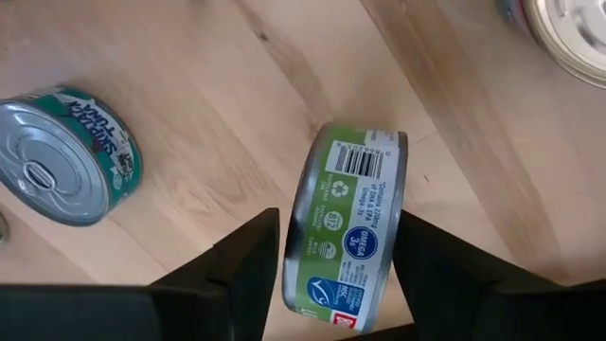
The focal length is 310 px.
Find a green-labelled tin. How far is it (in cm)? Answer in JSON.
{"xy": [349, 223], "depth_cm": 8.8}
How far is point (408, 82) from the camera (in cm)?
14.3
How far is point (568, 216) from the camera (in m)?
0.159
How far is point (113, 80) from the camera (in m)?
0.180
